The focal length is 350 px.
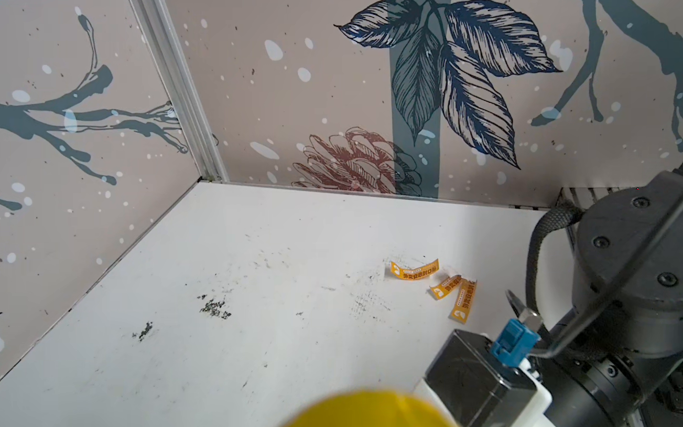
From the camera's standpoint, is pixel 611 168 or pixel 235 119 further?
pixel 235 119

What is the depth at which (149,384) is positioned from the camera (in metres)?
0.428

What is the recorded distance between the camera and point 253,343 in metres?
0.452

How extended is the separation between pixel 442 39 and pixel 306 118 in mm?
277

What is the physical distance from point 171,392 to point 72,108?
1.402 feet

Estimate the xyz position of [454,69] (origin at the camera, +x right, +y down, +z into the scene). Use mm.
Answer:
(175, -207, 546)

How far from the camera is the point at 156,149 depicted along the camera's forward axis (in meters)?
0.711

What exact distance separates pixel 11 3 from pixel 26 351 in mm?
433

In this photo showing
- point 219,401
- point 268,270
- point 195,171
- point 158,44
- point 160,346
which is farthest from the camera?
point 195,171

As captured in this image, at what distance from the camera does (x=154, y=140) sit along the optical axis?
27.78 inches

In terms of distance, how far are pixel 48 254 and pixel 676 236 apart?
701 millimetres

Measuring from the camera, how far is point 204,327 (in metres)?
0.483

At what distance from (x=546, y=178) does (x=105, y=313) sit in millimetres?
740

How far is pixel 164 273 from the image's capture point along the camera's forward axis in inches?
22.62

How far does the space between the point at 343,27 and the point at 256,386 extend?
1.611 ft

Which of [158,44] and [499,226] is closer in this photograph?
[499,226]

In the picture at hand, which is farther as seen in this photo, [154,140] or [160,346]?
[154,140]

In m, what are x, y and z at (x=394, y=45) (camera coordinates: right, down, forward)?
(0.083, -0.240, 0.550)

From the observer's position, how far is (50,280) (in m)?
0.544

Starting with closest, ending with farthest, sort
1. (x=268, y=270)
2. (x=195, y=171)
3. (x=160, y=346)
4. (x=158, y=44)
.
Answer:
(x=160, y=346), (x=268, y=270), (x=158, y=44), (x=195, y=171)

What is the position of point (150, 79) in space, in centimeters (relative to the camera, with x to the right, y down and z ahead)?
(-35.2, -23.0, 68.6)

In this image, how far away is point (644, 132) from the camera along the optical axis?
0.528 m

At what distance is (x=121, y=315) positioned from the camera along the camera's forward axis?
0.518 metres
